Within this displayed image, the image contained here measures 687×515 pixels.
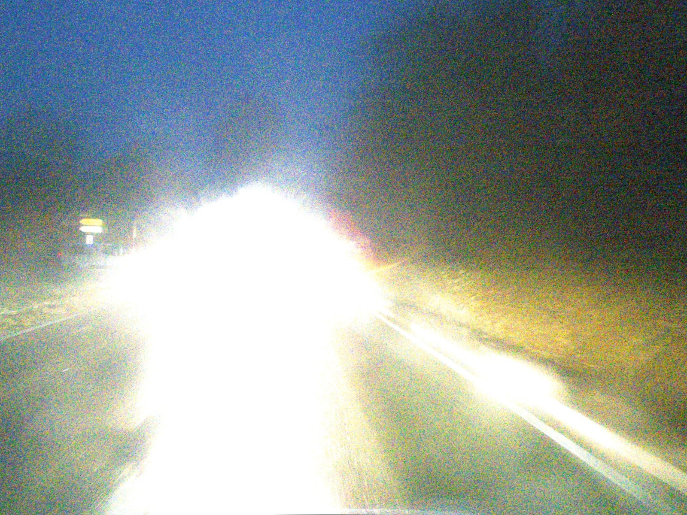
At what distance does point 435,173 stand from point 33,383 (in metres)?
32.3

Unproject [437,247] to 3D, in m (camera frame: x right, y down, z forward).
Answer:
(4.53, -0.46, 33.47)

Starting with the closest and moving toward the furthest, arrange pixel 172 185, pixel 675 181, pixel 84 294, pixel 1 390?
pixel 1 390 < pixel 675 181 < pixel 84 294 < pixel 172 185

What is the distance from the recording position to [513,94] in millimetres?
21488

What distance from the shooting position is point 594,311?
1118 centimetres

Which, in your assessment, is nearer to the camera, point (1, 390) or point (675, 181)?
point (1, 390)

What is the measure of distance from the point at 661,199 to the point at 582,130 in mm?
4121

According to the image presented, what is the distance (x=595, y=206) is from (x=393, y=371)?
8.38 m

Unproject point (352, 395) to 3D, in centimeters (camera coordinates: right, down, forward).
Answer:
(10, 147, 778)

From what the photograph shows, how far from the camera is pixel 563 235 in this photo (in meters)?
17.7

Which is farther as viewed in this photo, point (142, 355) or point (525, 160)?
point (525, 160)

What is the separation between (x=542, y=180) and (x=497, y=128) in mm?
5541

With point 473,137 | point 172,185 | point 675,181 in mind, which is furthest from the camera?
point 172,185

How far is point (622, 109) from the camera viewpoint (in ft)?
56.0

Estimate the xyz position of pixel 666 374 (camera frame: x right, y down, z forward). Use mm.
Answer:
(3641, 1250, 7904)

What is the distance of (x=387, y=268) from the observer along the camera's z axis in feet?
120

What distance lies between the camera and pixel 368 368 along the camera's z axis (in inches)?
367

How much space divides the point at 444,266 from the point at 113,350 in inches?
633

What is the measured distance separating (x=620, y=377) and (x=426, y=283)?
15026 millimetres

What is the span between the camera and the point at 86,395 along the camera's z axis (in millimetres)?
7308

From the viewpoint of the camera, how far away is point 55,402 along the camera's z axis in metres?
6.88

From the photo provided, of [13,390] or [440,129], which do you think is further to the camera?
[440,129]

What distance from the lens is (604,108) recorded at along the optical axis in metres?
19.8
